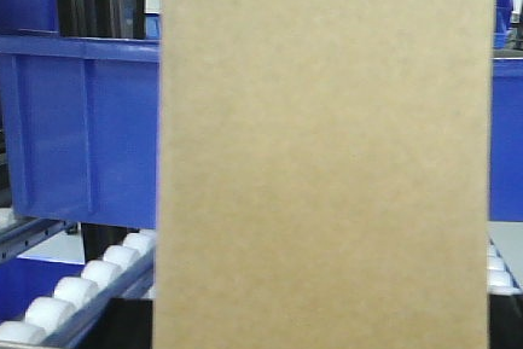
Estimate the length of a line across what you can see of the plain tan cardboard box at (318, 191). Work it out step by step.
Real size ≈ 4.3 cm
Opposite edges: (160, 189), (487, 194)
Apparent size = sqrt((487 - 160)^2 + (194 - 189)^2) = 327 px
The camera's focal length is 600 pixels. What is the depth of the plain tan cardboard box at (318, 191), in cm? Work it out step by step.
Distance from the camera = focal length * real size / apparent size = 600 * 4.3 / 327 = 7.9 cm
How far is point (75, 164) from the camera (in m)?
0.56
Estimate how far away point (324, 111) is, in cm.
7.3
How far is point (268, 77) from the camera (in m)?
0.07
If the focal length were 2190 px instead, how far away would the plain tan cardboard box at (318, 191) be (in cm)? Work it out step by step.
Distance from the camera = focal length * real size / apparent size = 2190 * 4.3 / 327 = 28.8 cm
